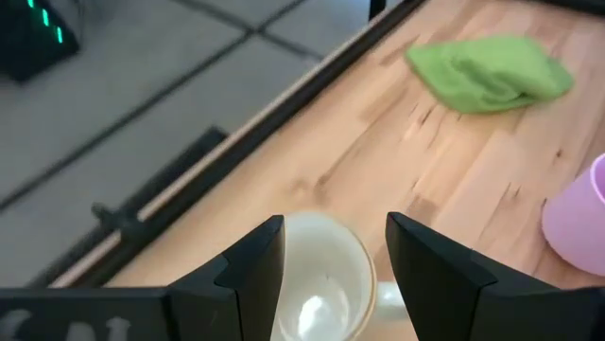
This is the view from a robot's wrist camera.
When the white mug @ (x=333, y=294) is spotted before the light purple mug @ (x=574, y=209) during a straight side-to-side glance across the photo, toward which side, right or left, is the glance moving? Right.
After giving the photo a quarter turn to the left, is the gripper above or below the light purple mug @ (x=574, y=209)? Below.
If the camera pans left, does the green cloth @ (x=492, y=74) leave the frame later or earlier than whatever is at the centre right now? Earlier.
